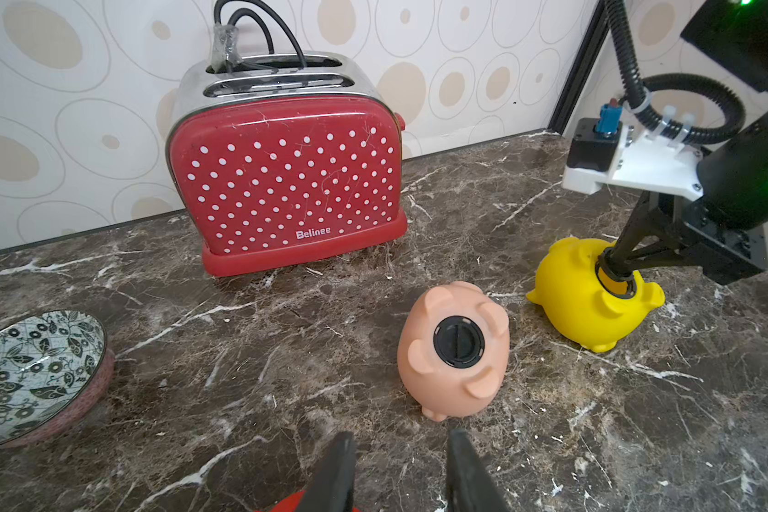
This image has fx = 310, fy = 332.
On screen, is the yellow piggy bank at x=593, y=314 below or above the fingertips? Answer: In the photo, the yellow piggy bank at x=593, y=314 is above the fingertips.
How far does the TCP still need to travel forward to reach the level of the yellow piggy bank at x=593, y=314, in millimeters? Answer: The yellow piggy bank at x=593, y=314 is 201 millimeters ahead.
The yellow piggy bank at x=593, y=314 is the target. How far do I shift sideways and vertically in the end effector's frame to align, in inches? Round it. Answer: It's 8 inches right and 3 inches down.
